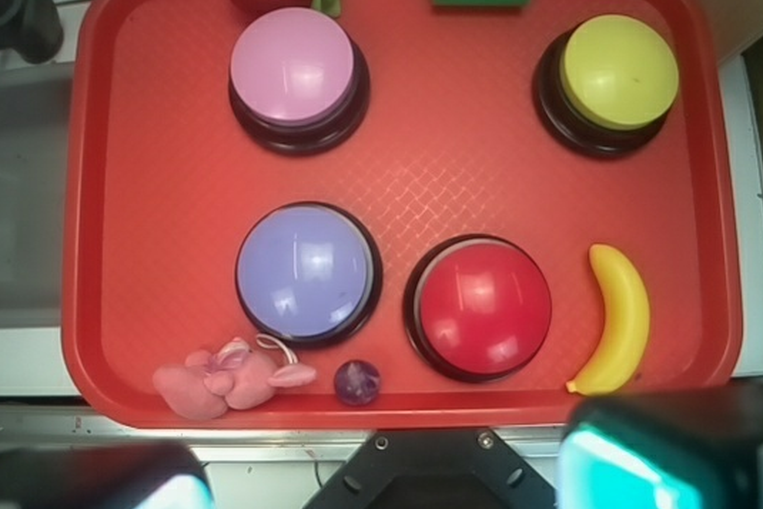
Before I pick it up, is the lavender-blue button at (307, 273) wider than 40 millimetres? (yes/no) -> yes
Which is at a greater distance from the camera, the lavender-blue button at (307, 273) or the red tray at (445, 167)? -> the red tray
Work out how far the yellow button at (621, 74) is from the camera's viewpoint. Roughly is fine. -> 0.26 metres
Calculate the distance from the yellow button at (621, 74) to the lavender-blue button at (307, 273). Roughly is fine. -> 0.21 metres
